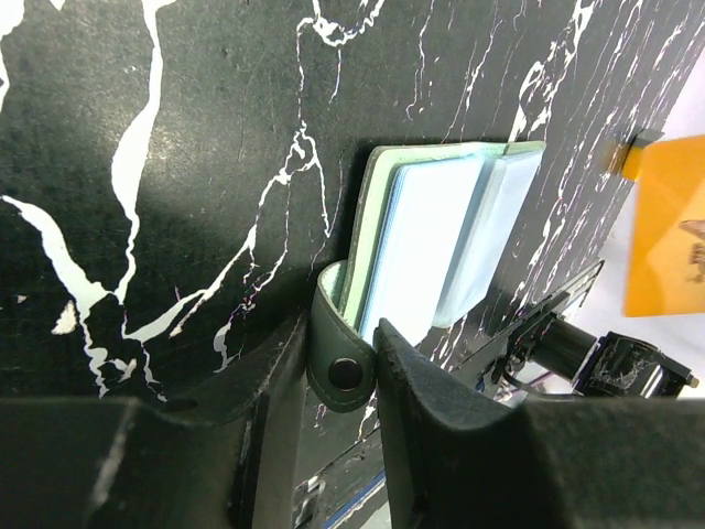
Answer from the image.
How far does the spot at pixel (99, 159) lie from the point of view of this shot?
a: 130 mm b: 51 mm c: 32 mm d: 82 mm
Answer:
d
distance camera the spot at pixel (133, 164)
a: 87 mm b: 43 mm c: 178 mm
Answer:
a
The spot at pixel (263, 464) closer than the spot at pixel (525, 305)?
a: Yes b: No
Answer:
a
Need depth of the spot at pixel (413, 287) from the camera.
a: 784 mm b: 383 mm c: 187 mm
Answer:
c
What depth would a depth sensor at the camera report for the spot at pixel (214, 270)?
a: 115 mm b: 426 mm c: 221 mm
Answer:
a
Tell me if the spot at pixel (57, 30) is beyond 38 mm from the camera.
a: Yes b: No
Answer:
a
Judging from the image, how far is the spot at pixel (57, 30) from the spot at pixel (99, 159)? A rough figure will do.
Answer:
22 mm
